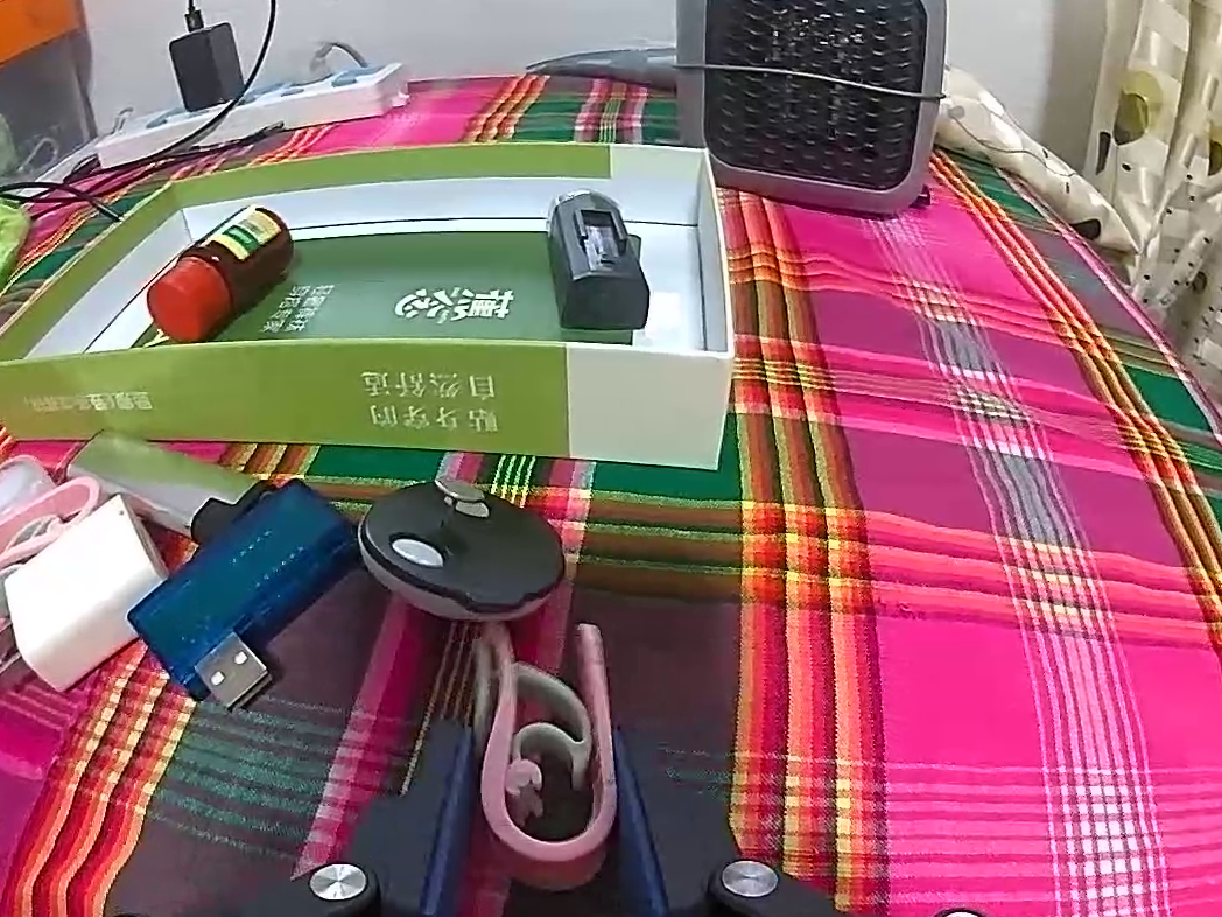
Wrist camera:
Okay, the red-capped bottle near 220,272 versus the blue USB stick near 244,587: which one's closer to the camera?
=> It's the blue USB stick.
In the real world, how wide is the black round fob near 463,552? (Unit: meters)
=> I'd put it at 0.04 meters.
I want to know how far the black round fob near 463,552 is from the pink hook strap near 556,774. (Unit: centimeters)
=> ~4 centimeters
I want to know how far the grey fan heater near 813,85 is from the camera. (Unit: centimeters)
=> Roughly 23 centimeters.
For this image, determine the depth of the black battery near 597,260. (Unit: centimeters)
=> The depth is 20 centimeters.
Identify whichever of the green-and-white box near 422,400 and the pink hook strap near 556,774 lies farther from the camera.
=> The green-and-white box sits farther back.
